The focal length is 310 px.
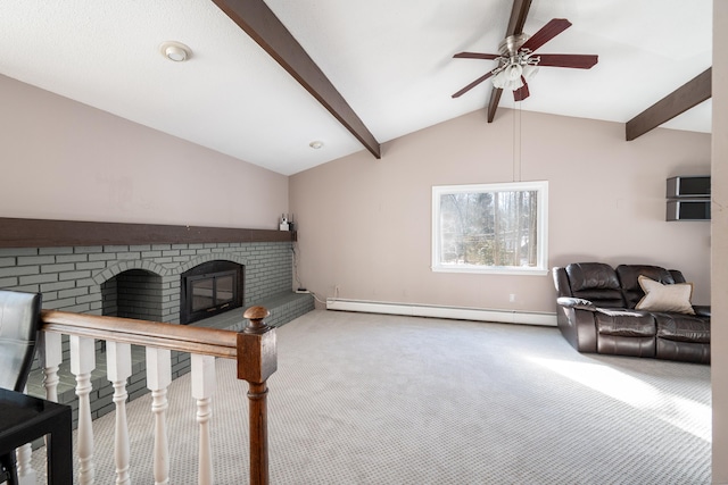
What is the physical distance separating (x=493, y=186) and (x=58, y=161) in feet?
15.2

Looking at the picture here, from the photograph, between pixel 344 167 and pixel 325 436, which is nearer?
pixel 325 436

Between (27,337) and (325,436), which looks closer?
(27,337)

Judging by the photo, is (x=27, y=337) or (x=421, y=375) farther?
(x=421, y=375)

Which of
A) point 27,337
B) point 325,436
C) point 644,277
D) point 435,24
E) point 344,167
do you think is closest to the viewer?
point 27,337

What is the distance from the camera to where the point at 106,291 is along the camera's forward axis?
311 cm

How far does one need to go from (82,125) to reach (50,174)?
469 mm

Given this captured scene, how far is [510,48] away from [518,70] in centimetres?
18

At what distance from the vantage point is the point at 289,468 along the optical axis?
1678mm

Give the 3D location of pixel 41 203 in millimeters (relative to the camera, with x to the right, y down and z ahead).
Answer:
(-2286, -274, 2219)

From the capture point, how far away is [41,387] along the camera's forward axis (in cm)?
194

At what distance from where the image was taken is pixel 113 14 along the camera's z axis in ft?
5.85

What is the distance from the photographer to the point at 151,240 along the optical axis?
2.85 metres

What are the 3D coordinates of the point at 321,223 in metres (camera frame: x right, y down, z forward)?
(-0.72, -0.32, 5.26)

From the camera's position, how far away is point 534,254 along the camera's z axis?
443 centimetres

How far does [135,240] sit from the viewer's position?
2707 millimetres

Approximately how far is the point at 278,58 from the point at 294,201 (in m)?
3.33

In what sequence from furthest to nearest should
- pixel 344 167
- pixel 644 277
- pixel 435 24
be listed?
pixel 344 167, pixel 644 277, pixel 435 24

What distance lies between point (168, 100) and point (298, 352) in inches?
104

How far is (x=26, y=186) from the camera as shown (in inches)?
84.4

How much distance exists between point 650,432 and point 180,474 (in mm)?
2803

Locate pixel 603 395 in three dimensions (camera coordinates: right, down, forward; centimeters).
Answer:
(187, 120, 244)

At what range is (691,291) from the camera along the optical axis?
3314 mm
